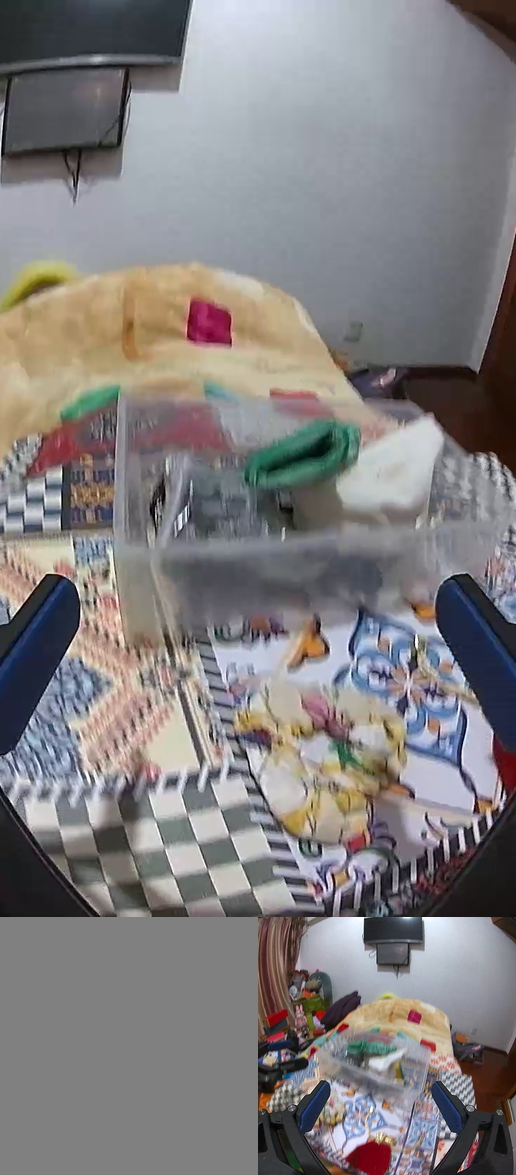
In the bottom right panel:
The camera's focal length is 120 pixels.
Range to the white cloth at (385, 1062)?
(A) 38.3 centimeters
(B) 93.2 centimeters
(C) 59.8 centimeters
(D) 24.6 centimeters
(D) 24.6 centimeters
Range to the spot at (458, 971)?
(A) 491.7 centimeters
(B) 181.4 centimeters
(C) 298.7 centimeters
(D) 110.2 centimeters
(D) 110.2 centimeters
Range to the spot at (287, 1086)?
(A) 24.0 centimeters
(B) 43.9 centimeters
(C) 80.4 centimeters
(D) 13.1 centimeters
(A) 24.0 centimeters
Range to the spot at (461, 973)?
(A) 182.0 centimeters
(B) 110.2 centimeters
(B) 110.2 centimeters
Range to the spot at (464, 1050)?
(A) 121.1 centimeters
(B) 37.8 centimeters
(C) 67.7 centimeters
(A) 121.1 centimeters
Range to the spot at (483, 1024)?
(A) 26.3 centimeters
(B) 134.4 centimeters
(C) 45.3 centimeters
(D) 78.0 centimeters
(B) 134.4 centimeters
